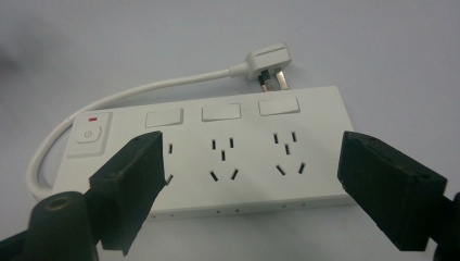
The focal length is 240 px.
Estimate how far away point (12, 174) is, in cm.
19.8
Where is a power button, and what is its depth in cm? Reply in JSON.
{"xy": [88, 133], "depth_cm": 17.9}
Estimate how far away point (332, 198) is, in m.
0.14
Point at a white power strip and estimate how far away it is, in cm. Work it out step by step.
Position in the image: (251, 144)
Edges: (197, 100), (207, 214)
Apparent size = sqrt((207 - 197)**2 + (214 - 100)**2) = 114 px
True size ~ 8.5 cm
Distance = focal length * true size / apparent size = 240 * 8.5 / 114 = 17.9 cm
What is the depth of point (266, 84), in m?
0.20
